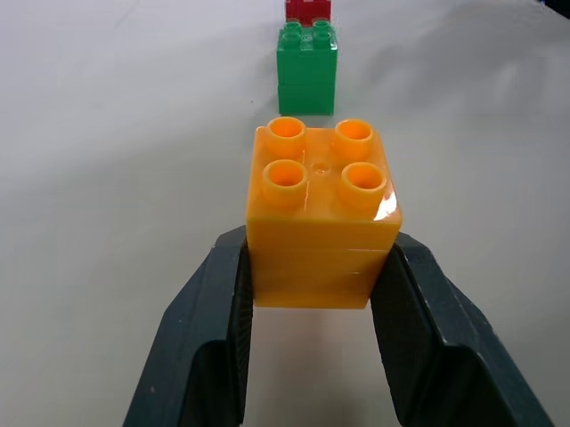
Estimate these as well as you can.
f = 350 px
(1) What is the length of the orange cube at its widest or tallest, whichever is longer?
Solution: Approx. 4.8cm.
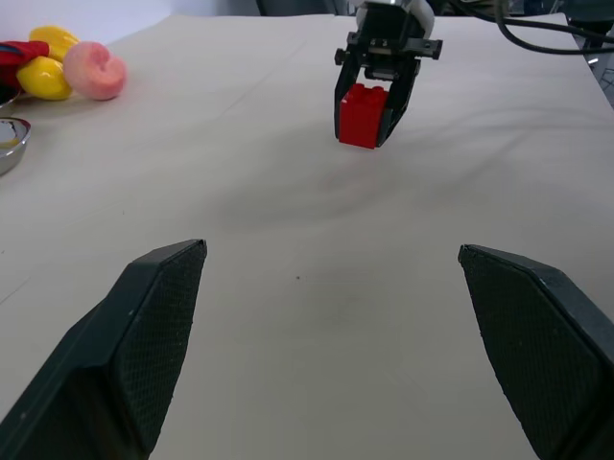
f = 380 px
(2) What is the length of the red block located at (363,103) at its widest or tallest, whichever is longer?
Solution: Approx. 4.7cm.
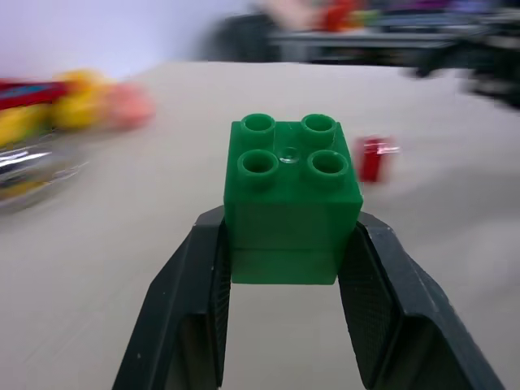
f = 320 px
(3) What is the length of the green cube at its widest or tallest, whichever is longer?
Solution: Approx. 4.8cm.
